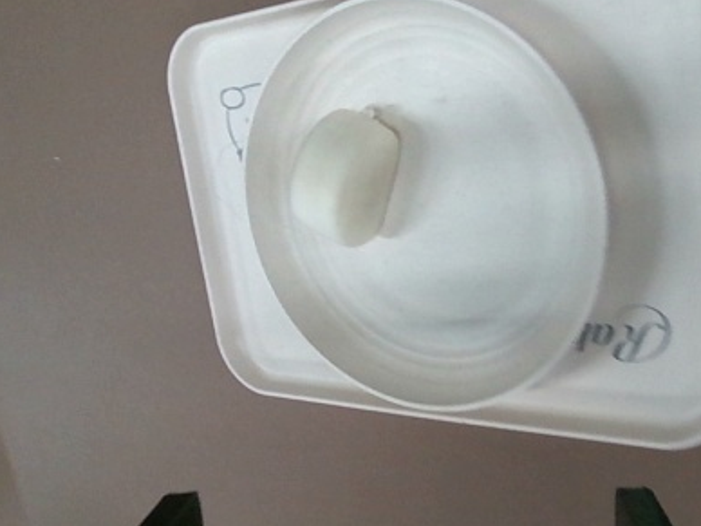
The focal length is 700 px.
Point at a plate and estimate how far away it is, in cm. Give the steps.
Position in the image: (445, 315)
Edges: (343, 5), (507, 391)
Span in pixels = √((507 − 343)² + (391 − 5)²) = 419 px
True span ≈ 20.5 cm
Distance = focal length × true span ÷ span in pixels = 700 × 20.5 ÷ 419 = 34.2 cm
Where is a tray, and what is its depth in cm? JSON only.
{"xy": [618, 4], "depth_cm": 28.6}
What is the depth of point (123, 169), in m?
0.466
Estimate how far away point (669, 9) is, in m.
0.277
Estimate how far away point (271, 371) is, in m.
0.440
